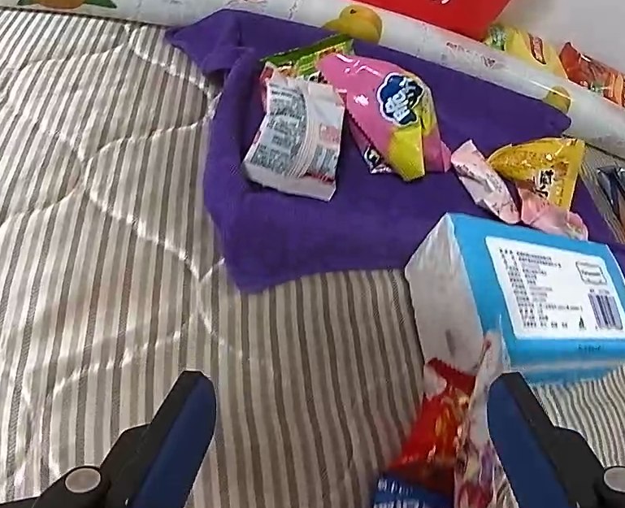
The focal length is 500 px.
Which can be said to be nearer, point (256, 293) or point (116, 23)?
point (256, 293)

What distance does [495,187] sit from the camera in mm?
368

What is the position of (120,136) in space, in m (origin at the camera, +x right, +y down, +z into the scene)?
(-0.125, -0.076, 0.301)

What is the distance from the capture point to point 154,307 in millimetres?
245

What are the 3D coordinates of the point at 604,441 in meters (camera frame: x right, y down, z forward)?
(0.204, 0.135, 0.292)

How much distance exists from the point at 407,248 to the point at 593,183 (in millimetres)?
348

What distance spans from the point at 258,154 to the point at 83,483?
23.3cm

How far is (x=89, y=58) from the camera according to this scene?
330mm

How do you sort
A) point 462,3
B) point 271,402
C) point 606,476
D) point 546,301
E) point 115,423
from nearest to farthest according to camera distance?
point 606,476 → point 115,423 → point 271,402 → point 546,301 → point 462,3

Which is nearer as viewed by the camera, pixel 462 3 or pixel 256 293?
pixel 256 293

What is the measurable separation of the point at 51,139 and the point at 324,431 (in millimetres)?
238

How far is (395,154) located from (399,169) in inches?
0.53

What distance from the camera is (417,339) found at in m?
0.293

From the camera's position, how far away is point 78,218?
25.6cm

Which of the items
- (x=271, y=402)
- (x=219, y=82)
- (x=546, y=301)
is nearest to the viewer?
(x=271, y=402)

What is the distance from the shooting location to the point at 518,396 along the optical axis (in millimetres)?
98

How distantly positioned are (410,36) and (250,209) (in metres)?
0.264

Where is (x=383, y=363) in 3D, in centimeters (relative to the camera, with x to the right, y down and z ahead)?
(3.9, 6.2, 27.3)

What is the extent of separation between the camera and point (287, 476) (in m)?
0.217

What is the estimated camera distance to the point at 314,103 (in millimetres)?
302

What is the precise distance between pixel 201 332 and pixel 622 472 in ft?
0.686

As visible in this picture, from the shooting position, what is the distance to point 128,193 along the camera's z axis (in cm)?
27.8

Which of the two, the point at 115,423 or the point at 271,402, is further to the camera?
the point at 271,402
